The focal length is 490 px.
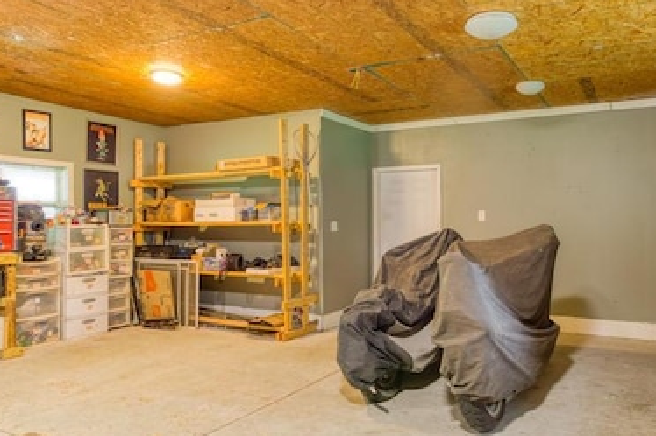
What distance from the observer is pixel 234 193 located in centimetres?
621

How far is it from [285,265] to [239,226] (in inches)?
54.3

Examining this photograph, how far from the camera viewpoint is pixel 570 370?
13.3 ft

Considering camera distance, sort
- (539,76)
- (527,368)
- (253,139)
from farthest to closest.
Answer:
(253,139), (539,76), (527,368)

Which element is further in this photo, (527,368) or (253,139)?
(253,139)

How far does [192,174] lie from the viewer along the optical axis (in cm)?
624

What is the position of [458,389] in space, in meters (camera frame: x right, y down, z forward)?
(0.75, 0.98, 2.76)

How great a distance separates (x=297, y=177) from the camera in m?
5.75

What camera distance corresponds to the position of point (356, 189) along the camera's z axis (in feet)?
21.1

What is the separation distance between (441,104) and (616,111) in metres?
1.94

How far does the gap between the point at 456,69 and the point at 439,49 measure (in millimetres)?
511

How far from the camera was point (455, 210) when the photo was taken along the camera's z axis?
6.12 m

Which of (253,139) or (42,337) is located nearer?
(42,337)

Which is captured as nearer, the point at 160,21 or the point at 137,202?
the point at 160,21

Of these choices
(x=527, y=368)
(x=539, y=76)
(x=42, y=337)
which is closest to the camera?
(x=527, y=368)

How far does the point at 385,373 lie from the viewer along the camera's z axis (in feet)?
10.5

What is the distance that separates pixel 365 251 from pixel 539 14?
402cm

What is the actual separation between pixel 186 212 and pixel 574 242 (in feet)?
15.2

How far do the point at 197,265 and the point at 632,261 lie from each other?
4890 mm

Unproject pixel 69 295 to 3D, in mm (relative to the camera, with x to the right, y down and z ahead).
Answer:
(-2698, 812, 5439)

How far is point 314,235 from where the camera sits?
19.0ft

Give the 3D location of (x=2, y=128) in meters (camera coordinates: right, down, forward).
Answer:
(-3.32, -0.92, 5.37)

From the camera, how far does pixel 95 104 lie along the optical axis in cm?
573
